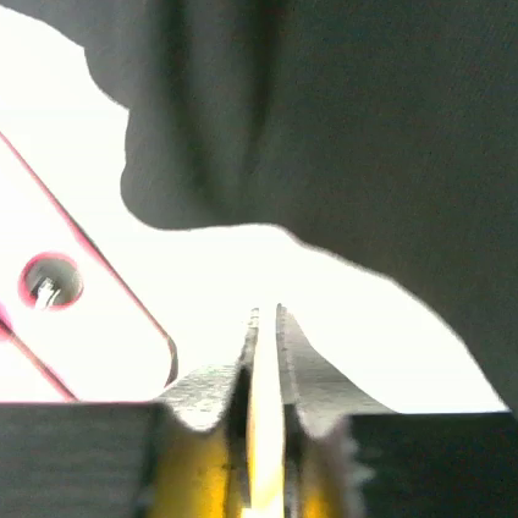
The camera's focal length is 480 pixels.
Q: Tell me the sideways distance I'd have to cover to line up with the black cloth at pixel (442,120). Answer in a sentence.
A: The off-center distance of the black cloth at pixel (442,120) from the gripper centerline is 3.5 cm to the right.
